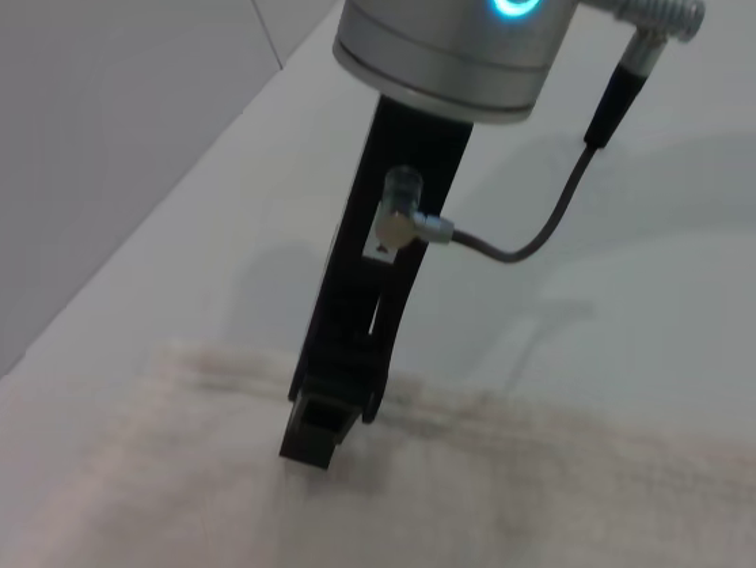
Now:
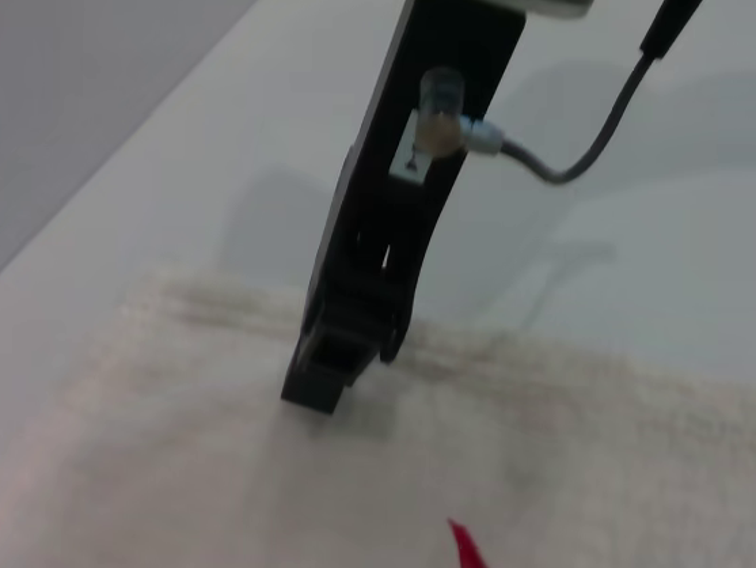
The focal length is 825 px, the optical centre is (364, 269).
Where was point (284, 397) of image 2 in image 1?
[282, 454]
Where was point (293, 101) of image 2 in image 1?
[300, 177]
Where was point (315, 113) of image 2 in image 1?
[320, 188]
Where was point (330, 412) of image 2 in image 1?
[325, 467]
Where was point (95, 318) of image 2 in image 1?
[115, 387]
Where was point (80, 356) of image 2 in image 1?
[100, 423]
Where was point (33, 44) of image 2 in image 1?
[59, 135]
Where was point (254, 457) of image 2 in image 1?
[260, 515]
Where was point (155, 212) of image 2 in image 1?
[171, 285]
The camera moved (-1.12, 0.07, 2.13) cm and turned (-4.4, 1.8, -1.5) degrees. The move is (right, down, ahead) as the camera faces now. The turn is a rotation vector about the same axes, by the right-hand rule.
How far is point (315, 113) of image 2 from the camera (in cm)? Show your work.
Match in image 1: (320, 188)
Lens distortion: small
With the camera's turn undone = (320, 188) rotated by (4.4, -1.8, 1.5) degrees = (296, 122)
Disparity in x = 296 - 315 = -19 px
Pixels from centre = 296 - 364 = -68 px
Depth = (focal length * move right - pixels from centre * move ahead) / disparity = (825 * (-1.12) - (-68) * 2.13) / (-19) = (-924 - (-144.84)) / (-19) = -779.16 / (-19) = 41.0 cm
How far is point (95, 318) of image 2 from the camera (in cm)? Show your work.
Match in image 1: (115, 387)
Lens distortion: small
With the camera's turn undone = (115, 387) rotated by (4.4, -1.8, 1.5) degrees = (86, 317)
Disparity in x = 86 - 95 = -9 px, too small to triangulate
Depth ≈ 33.7 cm
